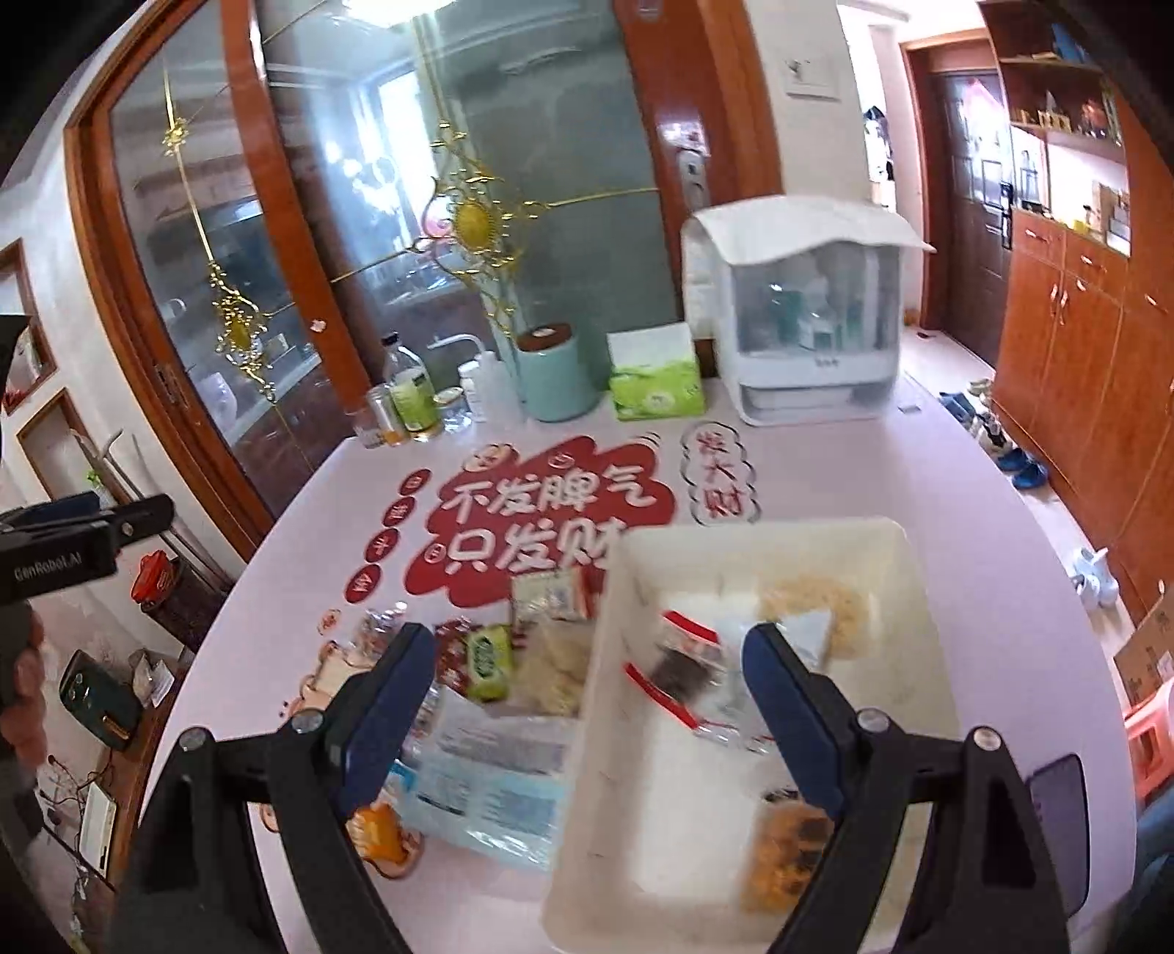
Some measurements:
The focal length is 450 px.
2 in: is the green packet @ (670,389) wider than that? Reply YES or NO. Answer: YES
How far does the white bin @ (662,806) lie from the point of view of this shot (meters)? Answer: 0.264 m
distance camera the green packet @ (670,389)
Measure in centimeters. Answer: 60.4 cm
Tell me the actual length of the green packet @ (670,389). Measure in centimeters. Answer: 12.6 cm
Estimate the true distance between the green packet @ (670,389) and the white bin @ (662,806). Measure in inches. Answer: 20.1 in
